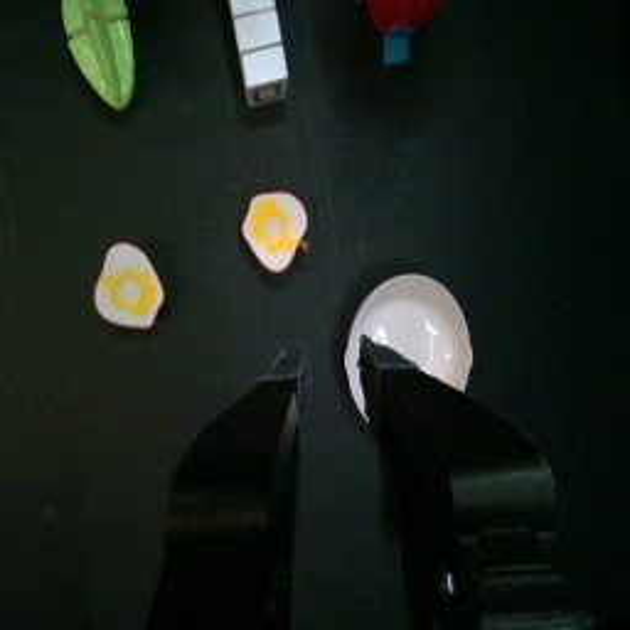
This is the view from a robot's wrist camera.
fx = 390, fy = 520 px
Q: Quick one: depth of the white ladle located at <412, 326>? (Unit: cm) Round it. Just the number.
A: 38
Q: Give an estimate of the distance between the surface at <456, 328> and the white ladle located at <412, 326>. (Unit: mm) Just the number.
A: 44
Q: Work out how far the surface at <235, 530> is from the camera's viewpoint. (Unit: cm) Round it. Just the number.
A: 7
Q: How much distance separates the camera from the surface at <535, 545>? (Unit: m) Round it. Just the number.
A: 0.07
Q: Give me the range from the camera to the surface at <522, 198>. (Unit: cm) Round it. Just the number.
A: 39
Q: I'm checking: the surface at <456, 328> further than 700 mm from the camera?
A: nope
